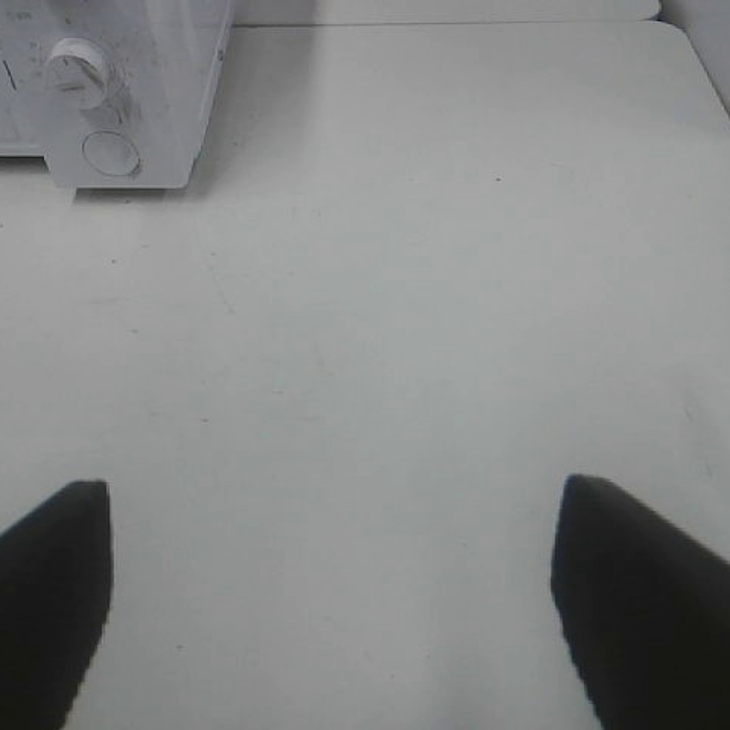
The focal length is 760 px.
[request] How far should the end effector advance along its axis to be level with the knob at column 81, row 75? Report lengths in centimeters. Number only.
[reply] 36.7
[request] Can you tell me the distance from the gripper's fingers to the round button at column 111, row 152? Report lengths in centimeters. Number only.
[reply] 43.8
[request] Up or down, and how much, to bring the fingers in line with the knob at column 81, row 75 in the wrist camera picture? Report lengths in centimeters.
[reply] up 5.5
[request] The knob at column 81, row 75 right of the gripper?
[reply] No.
